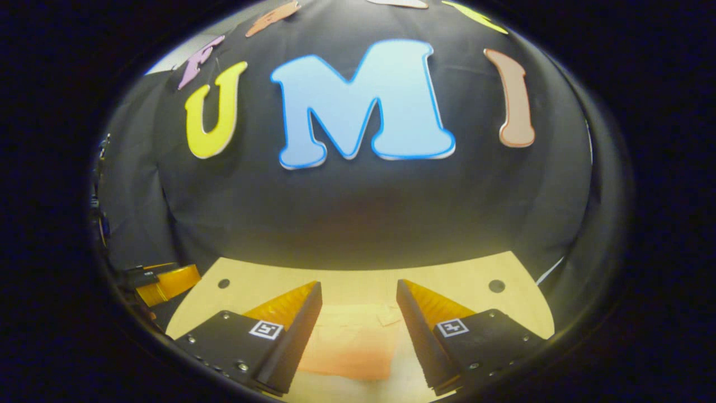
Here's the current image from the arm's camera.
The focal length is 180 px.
(1) What depth would a depth sensor at the camera report for the surface at (380, 310)?
Solution: ~39.4 cm
(2) How far from the surface at (486, 129) is the surface at (482, 306)?
Solution: ~50.0 cm
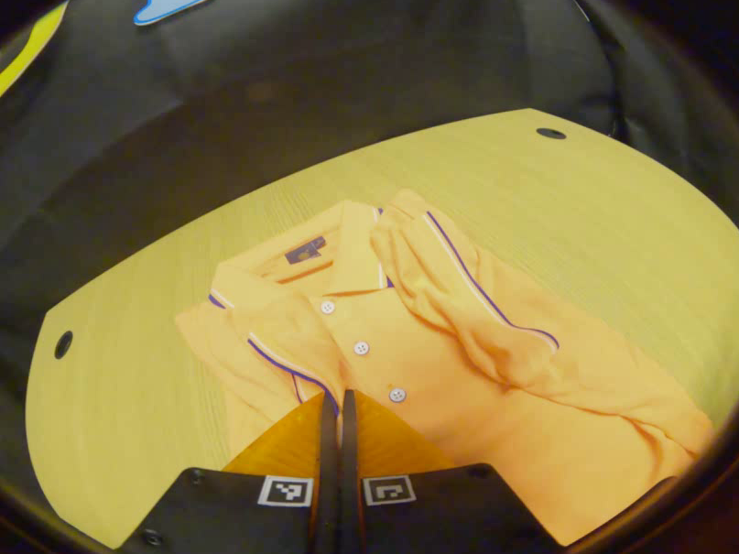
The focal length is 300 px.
(3) What depth would a depth sensor at the camera report for the surface at (164, 242)?
Solution: ~36.1 cm
(4) How far from the surface at (402, 451) is the shirt at (447, 385)?
Solution: ~7.7 cm
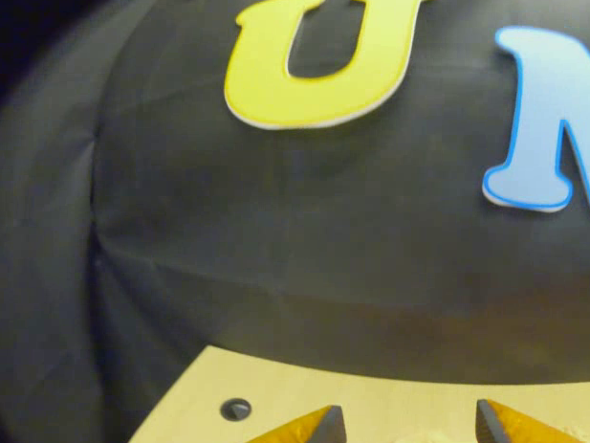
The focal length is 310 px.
(5) What depth would a depth sensor at the camera report for the pale wooden table at (374, 404)?
Solution: ~40.8 cm
(6) How far from the surface at (327, 184) is the pale wooden table at (374, 404)?
Solution: ~40.4 cm
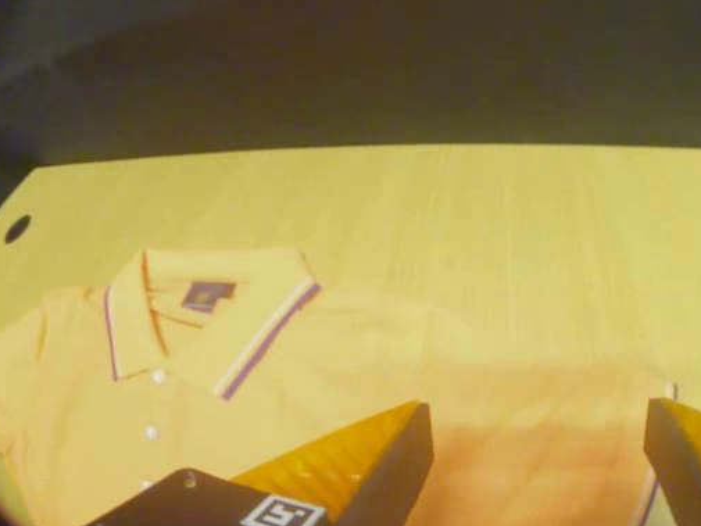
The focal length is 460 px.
(7) What depth would a depth sensor at the camera report for the cloth wall at (510, 28)?
Solution: ~29.0 cm
(8) How far from the cloth wall at (510, 28) is the shirt at (344, 387)?
Solution: ~31.3 cm
